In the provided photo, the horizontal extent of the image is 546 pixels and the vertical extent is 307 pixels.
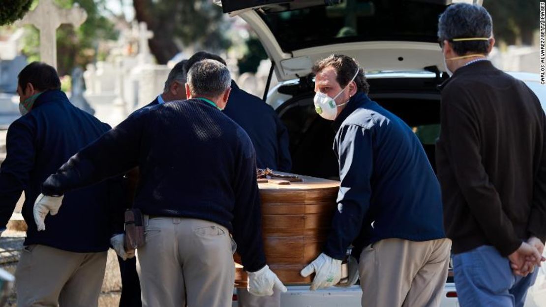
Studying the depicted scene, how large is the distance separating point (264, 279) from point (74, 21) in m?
11.3

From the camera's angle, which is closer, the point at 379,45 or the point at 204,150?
the point at 204,150

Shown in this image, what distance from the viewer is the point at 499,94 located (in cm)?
732

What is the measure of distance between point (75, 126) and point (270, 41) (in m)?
3.26

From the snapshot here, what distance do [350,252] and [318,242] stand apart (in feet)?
2.32

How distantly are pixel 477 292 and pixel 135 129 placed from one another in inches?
71.9

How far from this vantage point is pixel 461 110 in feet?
23.5

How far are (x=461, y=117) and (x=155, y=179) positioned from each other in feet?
5.38

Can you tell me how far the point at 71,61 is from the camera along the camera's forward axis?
78.6 m

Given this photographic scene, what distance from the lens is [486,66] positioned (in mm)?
7465

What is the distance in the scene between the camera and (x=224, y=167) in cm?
821

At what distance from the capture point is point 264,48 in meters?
13.2

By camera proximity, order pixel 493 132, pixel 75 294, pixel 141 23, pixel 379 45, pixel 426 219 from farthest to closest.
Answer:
1. pixel 141 23
2. pixel 379 45
3. pixel 75 294
4. pixel 426 219
5. pixel 493 132

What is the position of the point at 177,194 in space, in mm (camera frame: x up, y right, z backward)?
(-178, -409, -8125)

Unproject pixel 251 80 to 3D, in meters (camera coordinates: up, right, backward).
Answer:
(1.88, -0.57, -48.81)

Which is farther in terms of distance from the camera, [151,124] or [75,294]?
[75,294]

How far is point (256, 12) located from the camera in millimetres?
11930

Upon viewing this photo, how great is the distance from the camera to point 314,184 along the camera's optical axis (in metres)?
8.77

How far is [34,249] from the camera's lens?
31.8 feet

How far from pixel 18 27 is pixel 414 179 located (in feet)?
45.2

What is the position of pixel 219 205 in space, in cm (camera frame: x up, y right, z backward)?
(-23, -23, -820)

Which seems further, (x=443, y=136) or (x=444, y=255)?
(x=444, y=255)

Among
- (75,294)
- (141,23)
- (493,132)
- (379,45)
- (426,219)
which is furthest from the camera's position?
(141,23)
